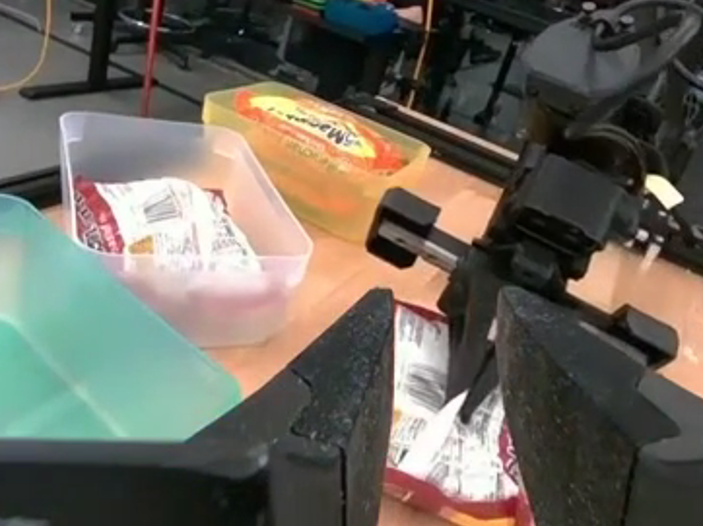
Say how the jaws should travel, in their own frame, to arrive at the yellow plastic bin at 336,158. left: 2.0 inches, down: 3.3 inches and forward: 15.4 inches
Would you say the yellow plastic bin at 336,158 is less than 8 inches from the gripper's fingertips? no
